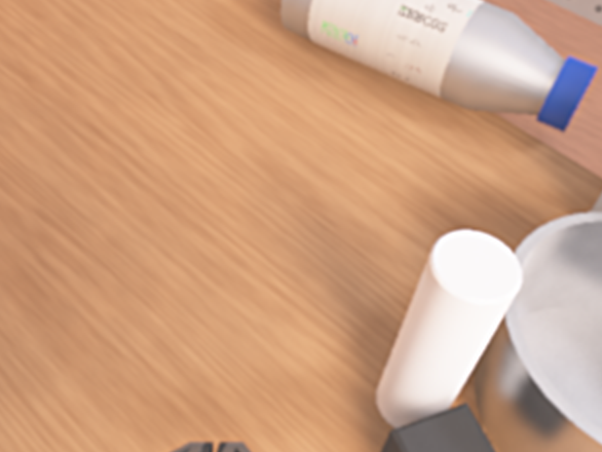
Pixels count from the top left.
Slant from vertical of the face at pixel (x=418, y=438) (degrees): 90
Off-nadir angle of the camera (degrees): 41
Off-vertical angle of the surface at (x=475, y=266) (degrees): 90
